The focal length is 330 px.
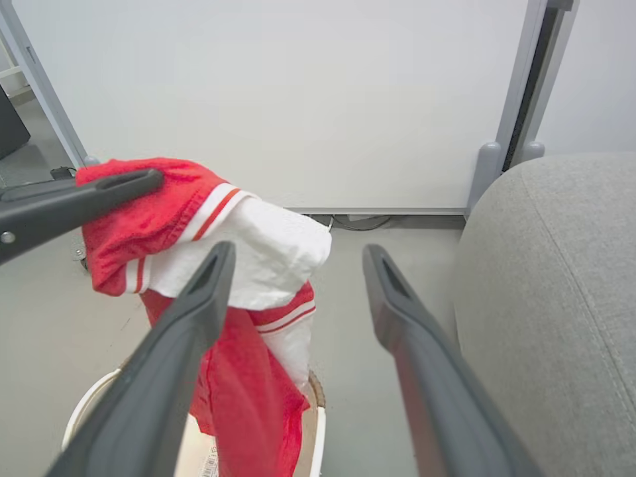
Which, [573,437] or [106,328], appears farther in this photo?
[106,328]

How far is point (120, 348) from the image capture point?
2.066 feet

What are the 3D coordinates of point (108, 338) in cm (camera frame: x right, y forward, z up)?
(-44.0, 65.0, -21.1)

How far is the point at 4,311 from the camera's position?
2.387 feet

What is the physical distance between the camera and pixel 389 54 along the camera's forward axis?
0.579 metres

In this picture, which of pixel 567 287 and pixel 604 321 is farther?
pixel 567 287

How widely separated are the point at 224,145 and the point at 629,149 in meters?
0.835

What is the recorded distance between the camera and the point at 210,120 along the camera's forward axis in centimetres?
69.9

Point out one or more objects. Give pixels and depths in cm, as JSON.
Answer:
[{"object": "basket", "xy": [313, 415], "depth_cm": 37.4}, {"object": "held clothing", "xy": [164, 205], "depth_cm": 15.2}]

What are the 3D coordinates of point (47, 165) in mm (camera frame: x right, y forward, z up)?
(-1263, 1409, 339)

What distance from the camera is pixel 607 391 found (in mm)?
203

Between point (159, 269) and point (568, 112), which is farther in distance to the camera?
point (568, 112)

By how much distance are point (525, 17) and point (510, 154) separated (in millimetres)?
255

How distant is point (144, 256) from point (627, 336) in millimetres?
303

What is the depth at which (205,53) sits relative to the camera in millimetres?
610

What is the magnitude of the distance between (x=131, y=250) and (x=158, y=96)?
663mm

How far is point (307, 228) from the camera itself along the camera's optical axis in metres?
0.183

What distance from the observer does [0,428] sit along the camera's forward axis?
51.5 cm
